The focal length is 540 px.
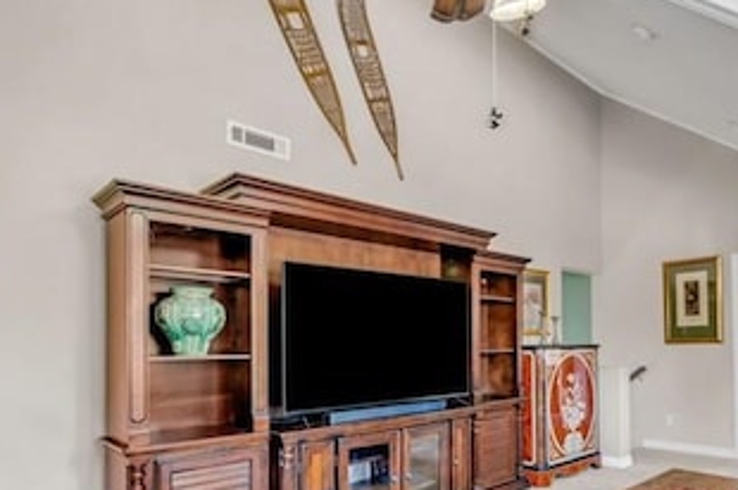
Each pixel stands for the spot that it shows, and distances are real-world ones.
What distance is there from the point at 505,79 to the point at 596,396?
9.78ft

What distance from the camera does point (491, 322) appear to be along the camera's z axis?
4.26 metres

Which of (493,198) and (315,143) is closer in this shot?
(315,143)

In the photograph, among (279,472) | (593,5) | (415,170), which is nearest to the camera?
(279,472)

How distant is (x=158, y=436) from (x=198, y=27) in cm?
220

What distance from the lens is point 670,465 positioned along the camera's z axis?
427 cm

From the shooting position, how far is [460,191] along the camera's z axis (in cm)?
459

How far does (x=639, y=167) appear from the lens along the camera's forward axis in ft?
18.5

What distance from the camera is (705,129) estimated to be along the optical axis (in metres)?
4.34

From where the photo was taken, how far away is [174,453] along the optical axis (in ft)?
8.04

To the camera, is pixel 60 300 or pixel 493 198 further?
pixel 493 198

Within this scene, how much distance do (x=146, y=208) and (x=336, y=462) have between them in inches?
59.2

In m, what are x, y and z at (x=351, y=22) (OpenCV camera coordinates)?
(-0.03, -1.45, 4.13)

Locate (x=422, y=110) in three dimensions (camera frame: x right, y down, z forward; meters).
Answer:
(0.49, -0.98, 4.44)

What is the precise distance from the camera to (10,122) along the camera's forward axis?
2.86m

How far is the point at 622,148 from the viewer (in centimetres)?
583

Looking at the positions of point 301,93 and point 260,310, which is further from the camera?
point 301,93

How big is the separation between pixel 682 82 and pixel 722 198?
2.14m

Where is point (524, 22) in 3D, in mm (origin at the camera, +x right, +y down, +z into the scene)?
(727, -948, 2503)

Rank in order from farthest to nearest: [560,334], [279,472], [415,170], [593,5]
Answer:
[560,334], [415,170], [593,5], [279,472]

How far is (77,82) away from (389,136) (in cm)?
188

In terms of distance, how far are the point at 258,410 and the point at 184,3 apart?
7.23 ft

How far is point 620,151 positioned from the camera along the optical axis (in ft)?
19.2
